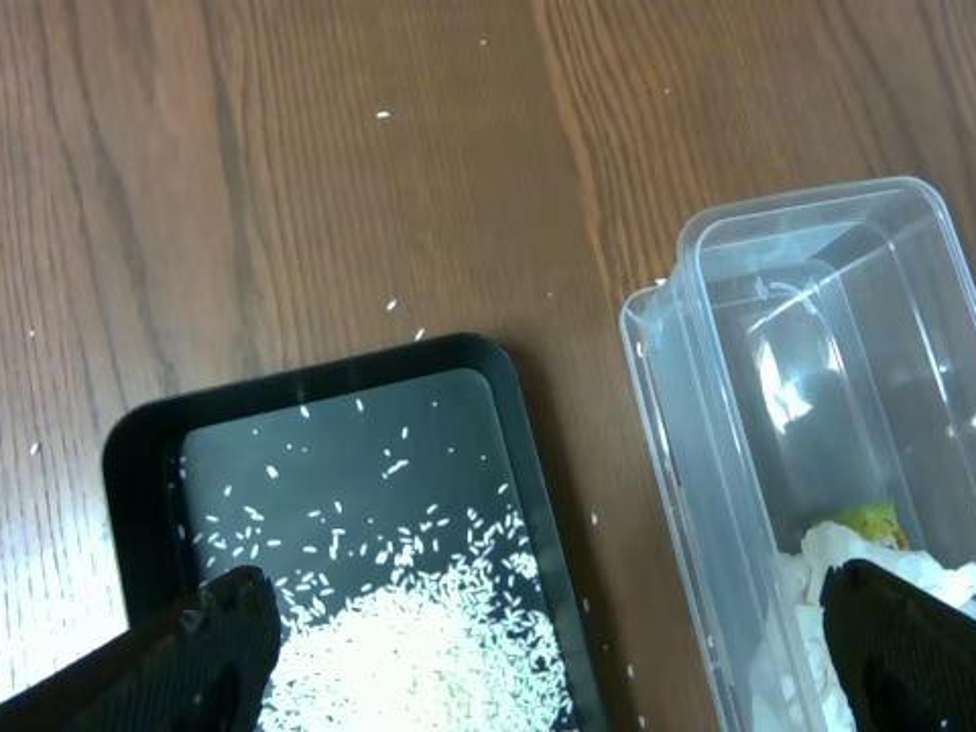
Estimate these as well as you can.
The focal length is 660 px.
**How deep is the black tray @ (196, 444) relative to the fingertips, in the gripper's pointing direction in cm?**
20.3

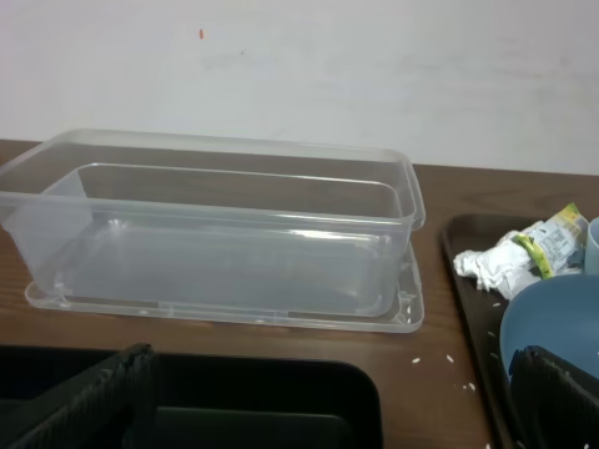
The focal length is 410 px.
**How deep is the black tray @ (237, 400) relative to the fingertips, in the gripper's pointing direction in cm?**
10.8

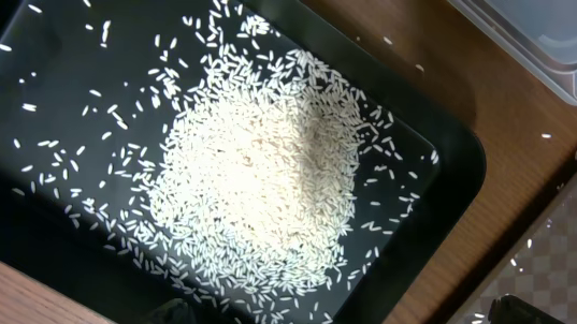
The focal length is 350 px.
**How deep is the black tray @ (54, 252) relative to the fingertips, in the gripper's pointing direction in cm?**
8.8

